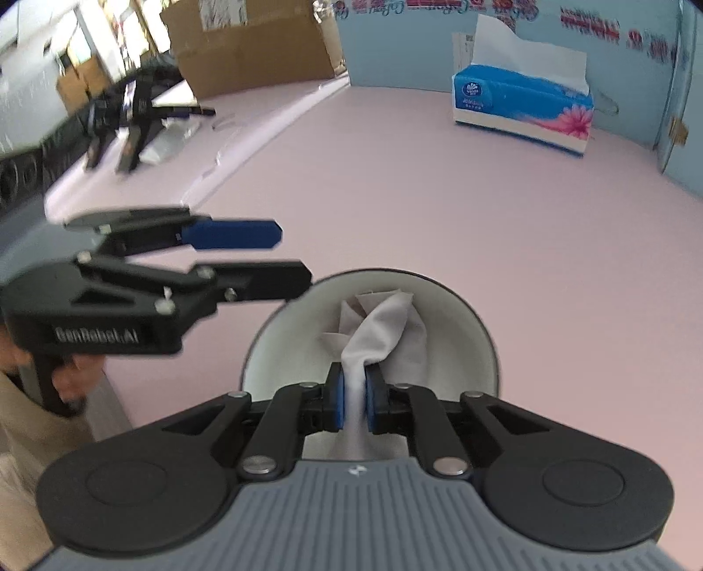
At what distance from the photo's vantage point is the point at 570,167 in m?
0.253

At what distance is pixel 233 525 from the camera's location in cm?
3.7

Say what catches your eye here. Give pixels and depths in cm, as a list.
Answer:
- crumpled white tissue [382,320]: 14.2 cm

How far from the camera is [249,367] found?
0.446 ft

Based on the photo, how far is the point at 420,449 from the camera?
0.203 feet

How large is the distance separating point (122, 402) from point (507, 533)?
0.269 metres

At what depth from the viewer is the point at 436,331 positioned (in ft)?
0.470

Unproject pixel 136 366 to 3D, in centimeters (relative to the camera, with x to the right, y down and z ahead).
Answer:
(-17.6, 6.0, 21.7)

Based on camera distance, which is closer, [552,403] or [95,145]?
[552,403]

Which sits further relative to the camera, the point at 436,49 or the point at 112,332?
the point at 436,49

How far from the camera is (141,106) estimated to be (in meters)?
0.412

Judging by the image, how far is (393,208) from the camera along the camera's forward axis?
258 mm

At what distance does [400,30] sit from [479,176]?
268 millimetres

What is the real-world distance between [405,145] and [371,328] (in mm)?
246

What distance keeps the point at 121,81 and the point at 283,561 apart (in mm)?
2402

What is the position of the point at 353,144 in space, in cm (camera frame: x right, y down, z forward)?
(-0.1, -16.0, 33.1)

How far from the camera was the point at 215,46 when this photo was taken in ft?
1.622

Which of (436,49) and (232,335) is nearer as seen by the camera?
(232,335)
